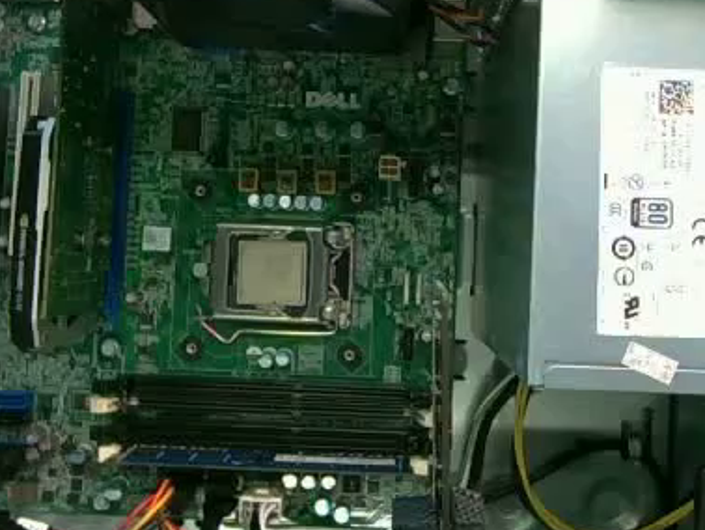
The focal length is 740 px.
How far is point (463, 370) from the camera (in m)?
0.358
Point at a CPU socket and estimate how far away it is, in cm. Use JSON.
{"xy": [276, 275], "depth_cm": 34.7}
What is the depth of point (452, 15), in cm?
31.0
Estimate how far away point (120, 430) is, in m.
0.334
